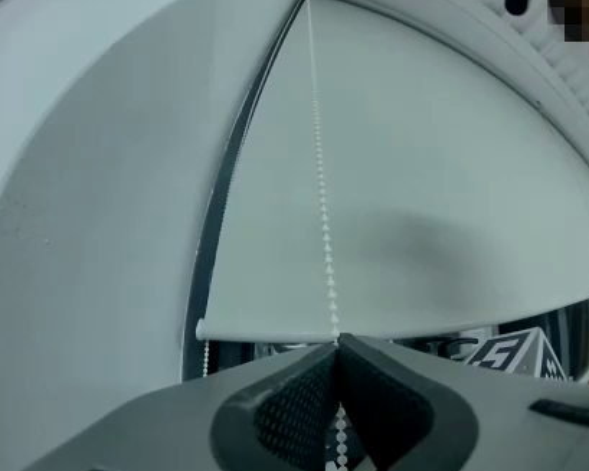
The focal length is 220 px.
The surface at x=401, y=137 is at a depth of 370mm.
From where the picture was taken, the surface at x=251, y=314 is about 232mm away.
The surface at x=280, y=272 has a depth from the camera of 251mm.
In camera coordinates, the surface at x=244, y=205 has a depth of 279mm.
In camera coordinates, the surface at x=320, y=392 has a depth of 81mm.
